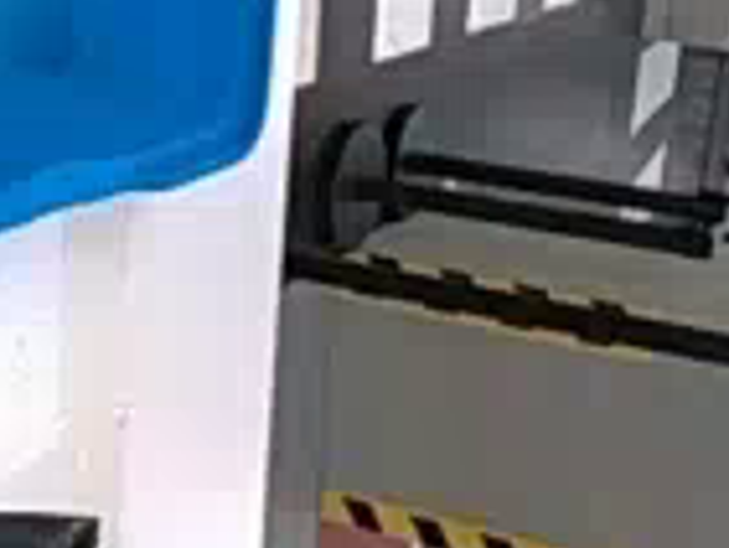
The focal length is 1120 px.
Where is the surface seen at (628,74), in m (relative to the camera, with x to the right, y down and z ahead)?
(1.553, -1.172, 6.389)

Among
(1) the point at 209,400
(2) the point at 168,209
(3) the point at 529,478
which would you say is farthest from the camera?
(3) the point at 529,478

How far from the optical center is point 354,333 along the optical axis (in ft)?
9.365

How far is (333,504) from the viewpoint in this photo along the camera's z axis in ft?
9.823

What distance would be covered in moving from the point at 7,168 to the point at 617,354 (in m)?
2.341

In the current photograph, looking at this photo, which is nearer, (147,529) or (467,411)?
(147,529)

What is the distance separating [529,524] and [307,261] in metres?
1.184

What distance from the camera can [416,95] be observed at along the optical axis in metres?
3.108

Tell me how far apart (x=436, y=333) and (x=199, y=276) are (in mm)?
2185

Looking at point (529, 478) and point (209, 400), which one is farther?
point (529, 478)

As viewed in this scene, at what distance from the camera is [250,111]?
1.492ft

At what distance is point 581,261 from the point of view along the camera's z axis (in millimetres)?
2831

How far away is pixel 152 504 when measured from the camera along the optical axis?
601 mm

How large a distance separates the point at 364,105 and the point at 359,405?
2.489 feet

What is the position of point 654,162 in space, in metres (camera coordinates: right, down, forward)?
(2.122, -0.813, 7.967)

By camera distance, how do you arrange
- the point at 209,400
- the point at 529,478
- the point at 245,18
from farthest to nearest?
the point at 529,478
the point at 209,400
the point at 245,18

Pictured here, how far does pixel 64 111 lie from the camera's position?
1.351 ft

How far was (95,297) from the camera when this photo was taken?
0.516m

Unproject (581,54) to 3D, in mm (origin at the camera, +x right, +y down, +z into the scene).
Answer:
(1007, -1018, 5045)

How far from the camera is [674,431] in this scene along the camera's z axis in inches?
101.10

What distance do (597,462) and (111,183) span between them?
2.424 meters

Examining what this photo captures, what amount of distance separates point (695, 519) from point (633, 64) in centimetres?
435.1

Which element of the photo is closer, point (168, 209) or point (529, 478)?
point (168, 209)
